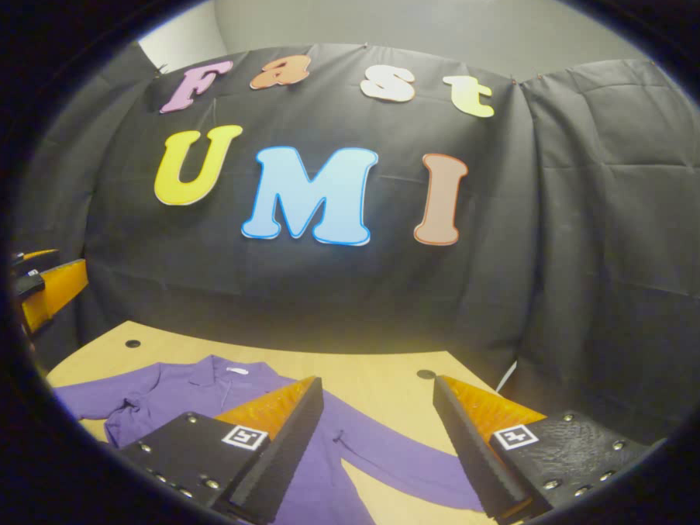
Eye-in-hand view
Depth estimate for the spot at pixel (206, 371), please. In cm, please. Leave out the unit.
45

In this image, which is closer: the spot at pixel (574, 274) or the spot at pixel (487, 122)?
spot at pixel (574, 274)

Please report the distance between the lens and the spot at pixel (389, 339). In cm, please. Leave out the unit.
71

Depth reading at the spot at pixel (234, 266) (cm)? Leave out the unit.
64

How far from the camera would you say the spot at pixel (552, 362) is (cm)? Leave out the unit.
50

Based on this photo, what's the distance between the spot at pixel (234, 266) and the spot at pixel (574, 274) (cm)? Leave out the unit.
98

